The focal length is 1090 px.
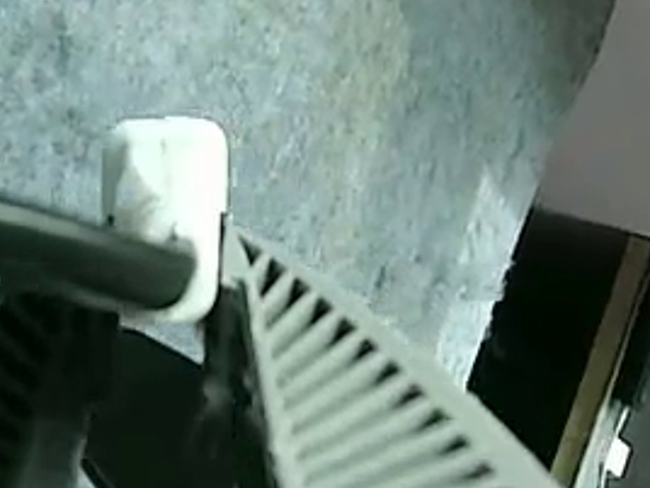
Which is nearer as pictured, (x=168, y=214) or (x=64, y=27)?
(x=168, y=214)

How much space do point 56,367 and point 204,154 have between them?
0.089 ft

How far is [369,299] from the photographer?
0.502 m

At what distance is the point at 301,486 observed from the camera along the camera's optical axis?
0.299 feet

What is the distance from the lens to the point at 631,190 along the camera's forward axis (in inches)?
38.70

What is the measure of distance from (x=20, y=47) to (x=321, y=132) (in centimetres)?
17.9

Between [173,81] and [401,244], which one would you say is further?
[401,244]

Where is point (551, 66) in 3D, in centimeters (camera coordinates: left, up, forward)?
(-13.9, 10.9, 68.7)

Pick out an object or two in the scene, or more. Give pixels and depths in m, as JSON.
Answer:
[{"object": "white plug", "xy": [168, 176], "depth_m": 0.114}]

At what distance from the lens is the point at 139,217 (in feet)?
0.376

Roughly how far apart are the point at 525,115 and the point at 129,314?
22.52 inches

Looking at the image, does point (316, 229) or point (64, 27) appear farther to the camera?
point (316, 229)

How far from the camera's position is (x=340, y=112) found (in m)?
0.422

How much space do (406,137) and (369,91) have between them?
0.054 metres

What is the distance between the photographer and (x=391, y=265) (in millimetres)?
516

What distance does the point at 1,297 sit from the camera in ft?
0.374

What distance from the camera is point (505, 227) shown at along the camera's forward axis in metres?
0.681

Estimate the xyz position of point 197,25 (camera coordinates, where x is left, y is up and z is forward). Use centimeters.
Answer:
(3.7, 6.3, 31.3)
